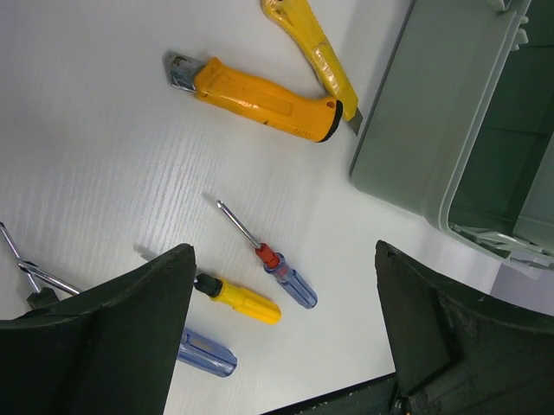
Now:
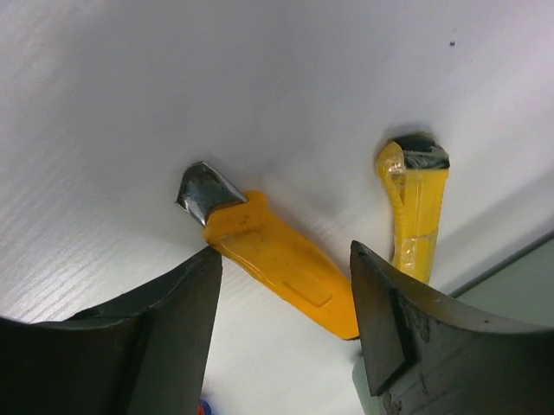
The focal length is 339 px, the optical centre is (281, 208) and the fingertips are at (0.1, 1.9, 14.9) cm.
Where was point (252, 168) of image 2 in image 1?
[197, 45]
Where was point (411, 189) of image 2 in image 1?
[292, 14]
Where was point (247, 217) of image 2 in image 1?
[213, 68]
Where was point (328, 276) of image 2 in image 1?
[281, 91]
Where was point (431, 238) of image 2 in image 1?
[325, 43]
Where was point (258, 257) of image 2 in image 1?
[233, 91]
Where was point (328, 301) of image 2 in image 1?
[293, 109]
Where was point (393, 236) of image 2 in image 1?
[305, 56]
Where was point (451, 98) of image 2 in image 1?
out of view
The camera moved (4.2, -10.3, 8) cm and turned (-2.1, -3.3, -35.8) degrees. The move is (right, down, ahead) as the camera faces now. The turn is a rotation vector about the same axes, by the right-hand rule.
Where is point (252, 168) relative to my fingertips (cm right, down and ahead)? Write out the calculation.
Match in image 1: (197, 45)
Lens distortion: small
Corrected for the turn = (197, 45) rotated by (2.1, 3.3, 35.8) degrees = (331, 18)
Parallax in y = 18 − 168 = -150 px
Pixels from centre = 18 − 208 = -190 px
Depth = (focal length × move down − pixels from centre × move ahead) / parallax = (339 × (-10.3) − (-190) × 8) / (-150) = (-3491.7 − (-1520)) / (-150) = -1971.7 / (-150) = 13.1 cm
Right of the camera = (x − centre x) × depth / focal length = (252 − 281) × 13.1 / 339 = -1.1 cm
Down from the camera = (y − centre y) × depth / focal length = (168 − 208) × 13.1 / 339 = -1.5 cm
Offset = (right, down, depth) − fingertips = (-1.1, -1.5, 13.1) − (0.1, 1.9, 14.9) = (-1.2, -3.4, -1.8) cm
If I closed now, would that point be between the fingertips? no
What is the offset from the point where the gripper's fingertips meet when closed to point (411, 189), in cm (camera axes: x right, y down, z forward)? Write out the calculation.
Match in image 1: (292, 14)
Lens distortion: small
Corrected for the turn = (292, 14) rotated by (2.1, 3.3, 35.8) degrees = (430, 46)
Parallax in y = 46 − 189 = -143 px
Pixels from centre = 46 − 208 = -162 px
Depth = (focal length × move down − pixels from centre × move ahead) / parallax = (339 × (-10.3) − (-162) × 8) / (-143) = (-3491.7 − (-1296)) / (-143) = -2195.7 / (-143) = 15.4 cm
Right of the camera = (x − centre x) × depth / focal length = (411 − 281) × 15.4 / 339 = 5.9 cm
Down from the camera = (y − centre y) × depth / focal length = (189 − 208) × 15.4 / 339 = -0.9 cm
Offset = (right, down, depth) − fingertips = (5.9, -0.9, 15.4) − (0.1, 1.9, 14.9) = (5.8, -2.8, 0.5) cm
If I closed now, would that point be between the fingertips? no
